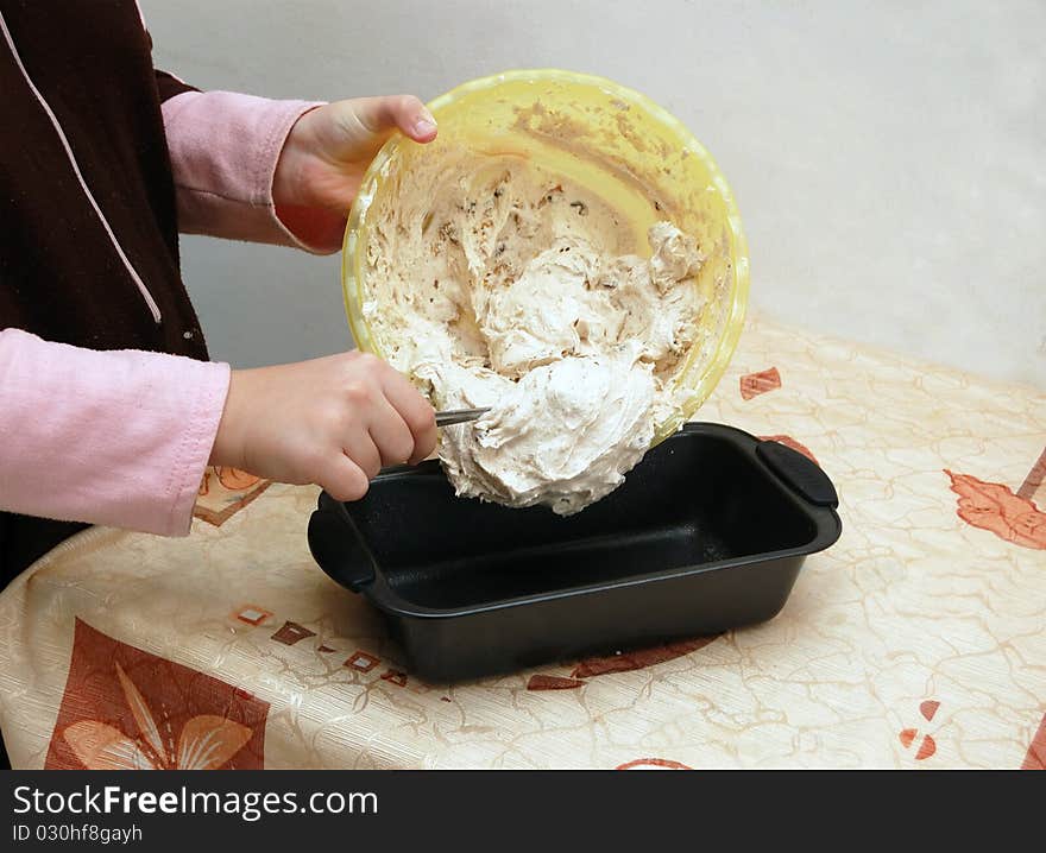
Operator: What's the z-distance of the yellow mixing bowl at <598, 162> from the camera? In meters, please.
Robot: 0.97 meters
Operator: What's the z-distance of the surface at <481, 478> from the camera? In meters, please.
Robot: 0.89 meters
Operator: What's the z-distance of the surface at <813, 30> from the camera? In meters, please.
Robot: 1.19 meters
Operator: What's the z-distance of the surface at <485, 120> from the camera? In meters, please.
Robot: 0.94 meters
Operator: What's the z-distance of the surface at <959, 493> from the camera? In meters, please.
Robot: 1.05 meters
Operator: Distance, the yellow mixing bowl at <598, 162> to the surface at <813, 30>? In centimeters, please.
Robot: 30 centimeters
